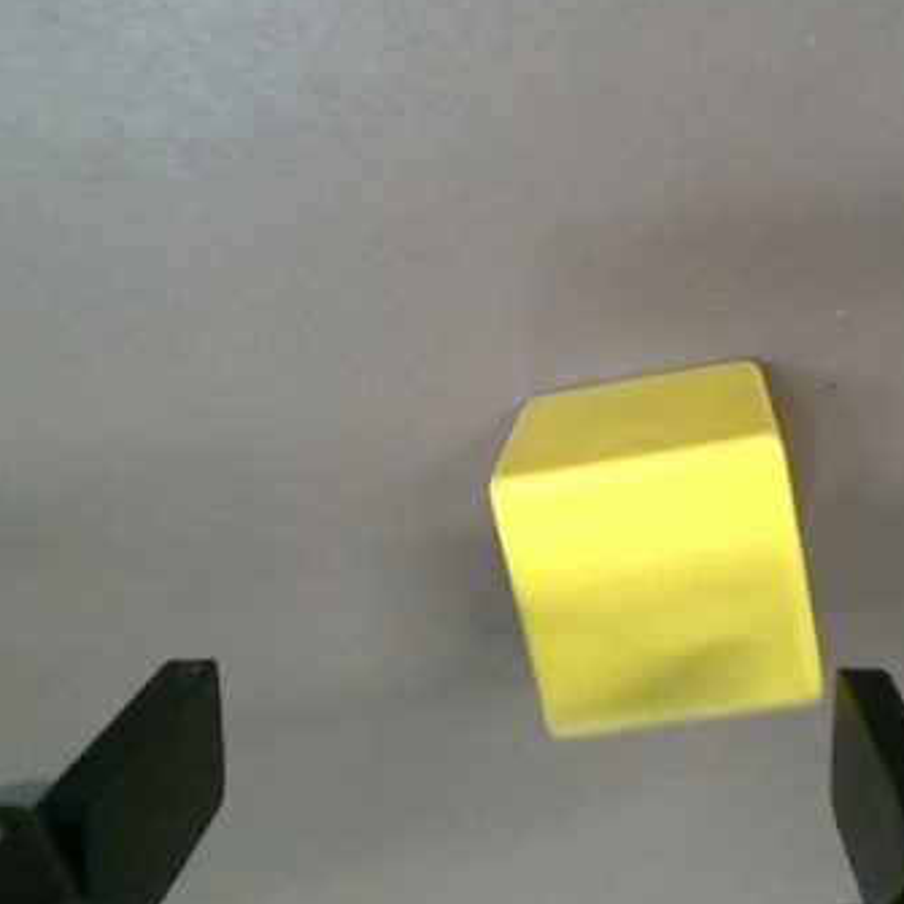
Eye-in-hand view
Query: In the real world, how wide is the cube at <657, 551>, in metres? Return JSON.
Result: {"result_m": 0.049}
